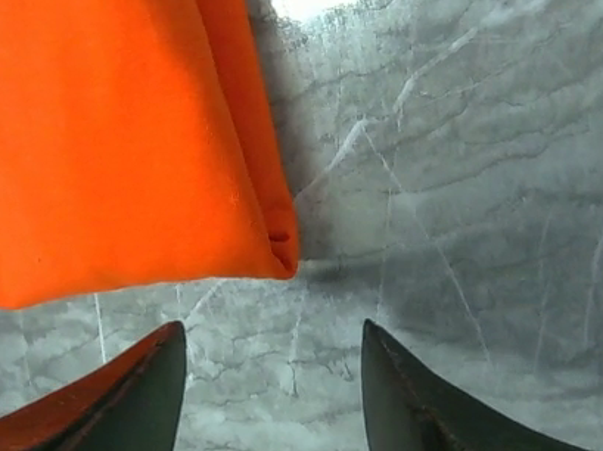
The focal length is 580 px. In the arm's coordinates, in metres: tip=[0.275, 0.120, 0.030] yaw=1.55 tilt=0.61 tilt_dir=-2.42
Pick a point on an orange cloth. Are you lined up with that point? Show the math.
Orange cloth: pixel (39, 114)
Where the gripper would land if it went straight down: (304, 302)
Error right in the image ≈ -0.062 m
Error up in the image ≈ 0.053 m
Image right, in the arm's axes = (cos(yaw), sin(yaw)) = (cos(1.55), sin(1.55)) = (0.021, 1.000)
Image up, in the arm's axes = (-sin(yaw), cos(yaw)) = (-1.000, 0.021)
Move = error right × image right + error up × image up = -0.062 × (0.021, 1.000) + 0.053 × (-1.000, 0.021) = (-0.054, -0.061) m
New position = tip + move = (0.275, 0.120) + (-0.054, -0.061) = (0.221, 0.059) m
Length of the move = √((-0.054)² + (-0.061)²) = 0.081 m
Lined up (within 0.02 m)? 0.081 ≥ 0.02, so no
